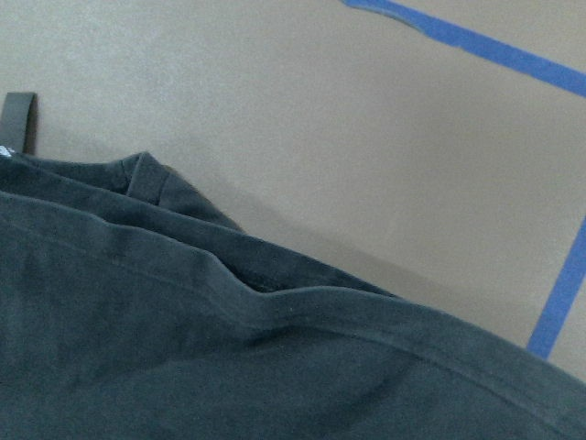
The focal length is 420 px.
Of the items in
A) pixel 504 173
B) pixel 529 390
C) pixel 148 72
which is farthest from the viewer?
pixel 148 72

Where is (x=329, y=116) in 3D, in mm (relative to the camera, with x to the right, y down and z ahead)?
(17, -49, 204)

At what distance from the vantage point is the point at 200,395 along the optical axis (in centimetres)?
18.6

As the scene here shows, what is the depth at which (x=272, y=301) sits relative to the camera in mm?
181

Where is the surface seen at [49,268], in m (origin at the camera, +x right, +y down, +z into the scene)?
(-0.119, 0.024, 0.206)

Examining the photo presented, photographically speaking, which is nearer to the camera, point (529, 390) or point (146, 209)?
point (529, 390)

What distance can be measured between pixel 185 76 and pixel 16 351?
0.159 m

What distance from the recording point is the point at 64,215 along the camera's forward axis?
0.654 feet

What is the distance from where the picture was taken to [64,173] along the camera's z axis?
213mm

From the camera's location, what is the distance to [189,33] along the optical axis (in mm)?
214

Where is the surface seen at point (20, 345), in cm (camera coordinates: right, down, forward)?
(-13.4, 6.2, 20.6)

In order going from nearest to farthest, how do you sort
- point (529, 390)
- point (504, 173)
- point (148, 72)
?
point (529, 390) → point (504, 173) → point (148, 72)

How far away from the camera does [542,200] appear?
0.190 meters

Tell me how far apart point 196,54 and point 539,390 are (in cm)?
21.7

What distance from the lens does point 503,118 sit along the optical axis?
0.194m

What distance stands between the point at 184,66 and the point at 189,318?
0.408 feet

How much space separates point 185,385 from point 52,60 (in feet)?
0.588

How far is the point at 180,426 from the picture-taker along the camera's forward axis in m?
0.185

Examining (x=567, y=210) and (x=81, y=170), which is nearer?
(x=567, y=210)

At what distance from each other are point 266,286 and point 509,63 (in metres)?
0.152

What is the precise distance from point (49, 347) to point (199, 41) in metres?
0.168

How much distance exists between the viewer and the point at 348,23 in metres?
0.205

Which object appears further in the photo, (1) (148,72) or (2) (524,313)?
(1) (148,72)
